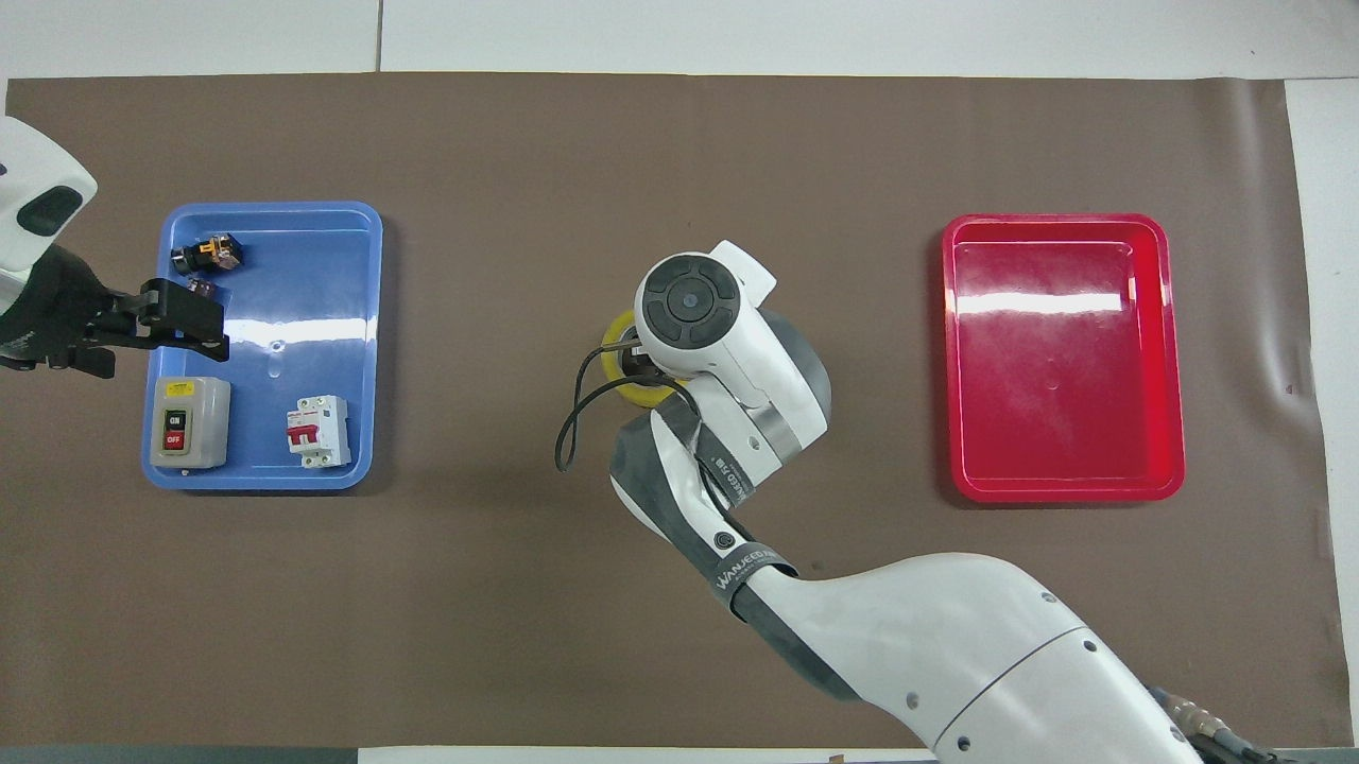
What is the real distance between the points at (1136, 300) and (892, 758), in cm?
59.9
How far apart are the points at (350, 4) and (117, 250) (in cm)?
41.6
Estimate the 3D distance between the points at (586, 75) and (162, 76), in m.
0.536
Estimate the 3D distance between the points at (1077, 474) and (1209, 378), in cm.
19.5
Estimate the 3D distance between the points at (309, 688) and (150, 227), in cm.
57.7
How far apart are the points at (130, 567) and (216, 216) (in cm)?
41.7
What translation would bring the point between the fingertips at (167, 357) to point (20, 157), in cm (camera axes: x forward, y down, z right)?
-17.3, -10.2, 4.3
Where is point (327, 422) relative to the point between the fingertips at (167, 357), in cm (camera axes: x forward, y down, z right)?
22.7, 6.4, 1.5
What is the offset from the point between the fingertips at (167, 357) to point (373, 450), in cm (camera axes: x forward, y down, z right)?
25.1, 9.6, 5.5
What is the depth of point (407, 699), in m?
0.816
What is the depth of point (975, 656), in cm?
37.0
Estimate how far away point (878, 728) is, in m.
0.815
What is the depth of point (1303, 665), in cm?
81.7
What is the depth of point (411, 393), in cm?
85.3
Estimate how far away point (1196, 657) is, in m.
0.816
